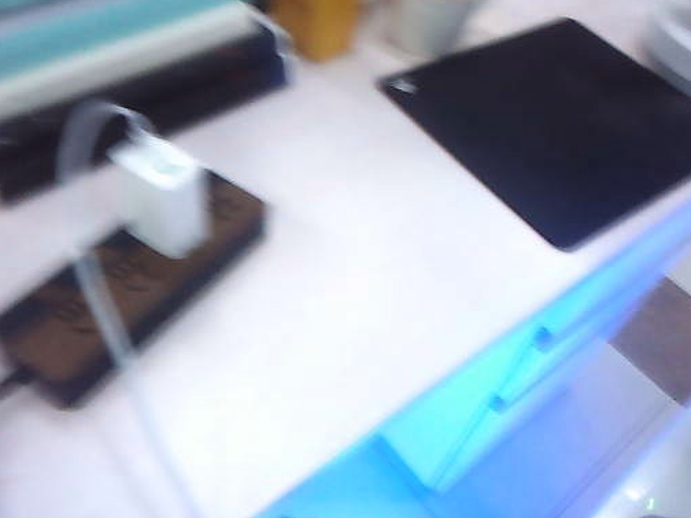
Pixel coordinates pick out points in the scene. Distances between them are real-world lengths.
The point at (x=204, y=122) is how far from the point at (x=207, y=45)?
6.5cm

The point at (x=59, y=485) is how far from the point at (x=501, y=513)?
105.5cm

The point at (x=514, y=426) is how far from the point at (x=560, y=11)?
84.0cm

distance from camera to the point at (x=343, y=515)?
117.8cm

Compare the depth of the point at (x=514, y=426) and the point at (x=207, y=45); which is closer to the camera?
The point at (x=207, y=45)

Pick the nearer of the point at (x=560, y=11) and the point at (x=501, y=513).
The point at (x=560, y=11)

